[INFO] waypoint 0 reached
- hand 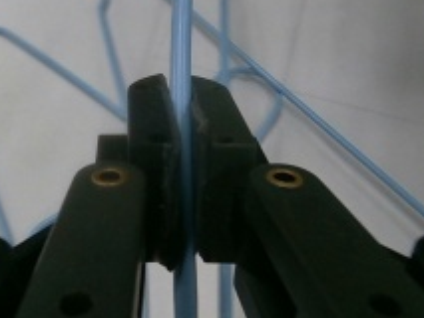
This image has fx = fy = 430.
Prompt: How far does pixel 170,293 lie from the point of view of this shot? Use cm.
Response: 24.0 centimetres.

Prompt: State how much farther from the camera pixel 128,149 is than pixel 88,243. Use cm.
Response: 2.5 centimetres.

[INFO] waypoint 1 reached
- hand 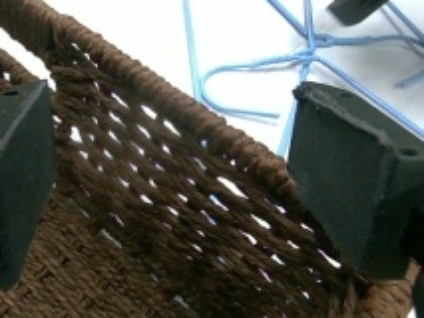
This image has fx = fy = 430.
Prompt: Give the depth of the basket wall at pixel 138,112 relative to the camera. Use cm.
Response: 16.2 centimetres.

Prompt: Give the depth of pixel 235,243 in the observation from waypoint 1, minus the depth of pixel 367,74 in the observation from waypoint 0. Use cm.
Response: -15.7 centimetres.

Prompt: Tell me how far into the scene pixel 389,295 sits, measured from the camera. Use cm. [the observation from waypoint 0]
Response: 5.9 centimetres.

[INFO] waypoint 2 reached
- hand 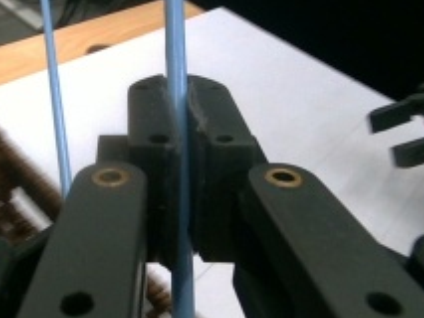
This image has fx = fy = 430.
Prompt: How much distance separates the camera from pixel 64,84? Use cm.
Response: 48.2 centimetres.

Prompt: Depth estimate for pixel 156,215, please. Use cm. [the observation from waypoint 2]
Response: 9.1 centimetres.

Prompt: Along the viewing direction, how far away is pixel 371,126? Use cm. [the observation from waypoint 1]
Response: 9.1 centimetres.

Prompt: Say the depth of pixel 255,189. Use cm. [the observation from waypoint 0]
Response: 7.9 centimetres.

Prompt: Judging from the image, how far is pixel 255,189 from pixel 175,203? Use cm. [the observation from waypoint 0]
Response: 2.0 centimetres.

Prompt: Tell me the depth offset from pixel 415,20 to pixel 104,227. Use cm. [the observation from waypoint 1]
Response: -18.3 centimetres.

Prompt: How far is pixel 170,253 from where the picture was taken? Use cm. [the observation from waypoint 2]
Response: 9.5 centimetres.

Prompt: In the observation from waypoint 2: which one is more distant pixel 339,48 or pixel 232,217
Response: Pixel 339,48.

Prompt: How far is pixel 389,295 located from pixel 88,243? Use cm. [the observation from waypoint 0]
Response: 4.0 centimetres.

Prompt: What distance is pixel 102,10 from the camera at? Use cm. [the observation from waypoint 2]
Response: 188.3 centimetres.

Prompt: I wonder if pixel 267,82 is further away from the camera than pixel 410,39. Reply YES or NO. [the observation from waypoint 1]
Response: NO.

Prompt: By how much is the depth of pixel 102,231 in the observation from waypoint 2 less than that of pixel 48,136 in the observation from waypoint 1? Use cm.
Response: 4.0 centimetres.

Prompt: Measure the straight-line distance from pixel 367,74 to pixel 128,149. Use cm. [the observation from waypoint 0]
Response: 26.7 centimetres.

